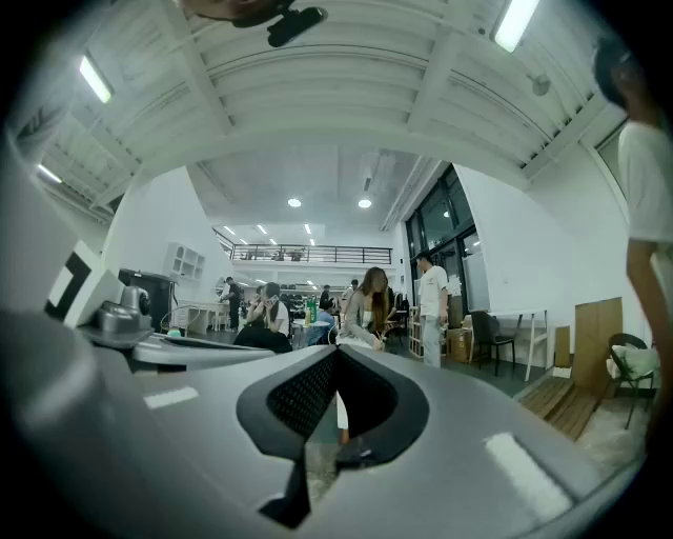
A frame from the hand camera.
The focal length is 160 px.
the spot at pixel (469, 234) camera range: 2998 millimeters.
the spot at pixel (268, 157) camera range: 3990 millimeters.
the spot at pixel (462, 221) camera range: 3206 millimeters.
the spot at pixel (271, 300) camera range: 1590 millimeters.
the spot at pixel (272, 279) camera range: 6274 millimeters.
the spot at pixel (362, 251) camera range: 6698 millimeters.
